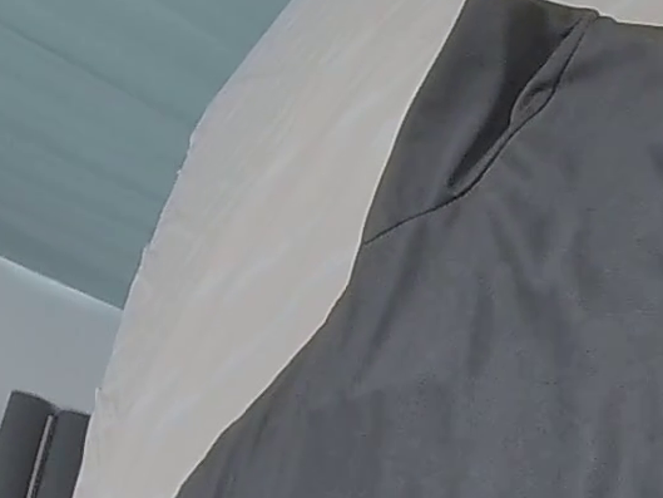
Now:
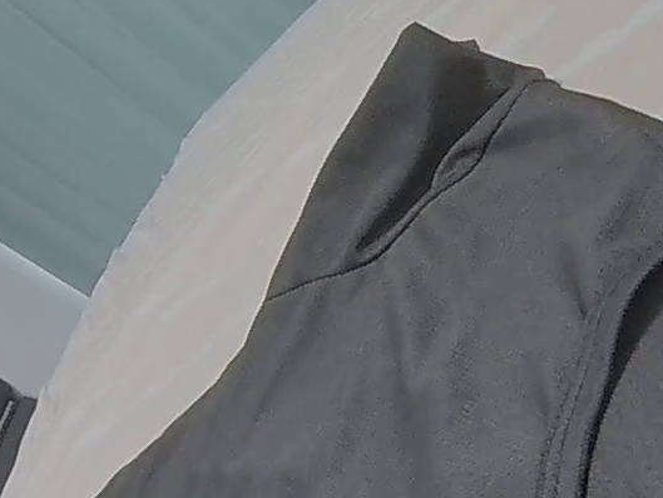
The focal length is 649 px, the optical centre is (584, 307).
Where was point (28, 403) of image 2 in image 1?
[71, 414]
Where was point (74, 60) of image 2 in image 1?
[68, 74]
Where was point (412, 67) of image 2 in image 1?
[485, 18]
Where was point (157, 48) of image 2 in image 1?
[150, 50]
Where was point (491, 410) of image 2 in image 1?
[621, 284]
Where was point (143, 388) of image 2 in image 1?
[225, 358]
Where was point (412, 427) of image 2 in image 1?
[546, 315]
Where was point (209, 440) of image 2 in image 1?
[326, 379]
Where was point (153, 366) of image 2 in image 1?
[232, 337]
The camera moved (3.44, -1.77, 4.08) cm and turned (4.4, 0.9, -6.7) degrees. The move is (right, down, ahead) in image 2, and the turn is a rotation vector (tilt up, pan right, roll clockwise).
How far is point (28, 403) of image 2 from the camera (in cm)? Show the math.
Same point in image 1: (71, 414)
Lens distortion: too large to triangulate
Depth ~ 181.4 cm
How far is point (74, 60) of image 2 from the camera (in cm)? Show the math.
Same point in image 1: (68, 74)
Lens distortion: too large to triangulate
Depth ~ 149.2 cm
